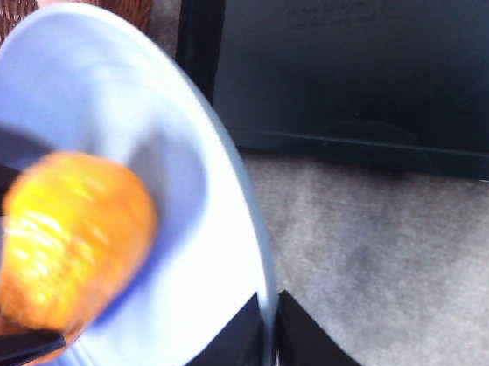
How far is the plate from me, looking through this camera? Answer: 13.2 cm.
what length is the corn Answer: 6.7 cm.
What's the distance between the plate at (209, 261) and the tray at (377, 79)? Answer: 11.7 cm.
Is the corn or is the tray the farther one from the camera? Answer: The tray.
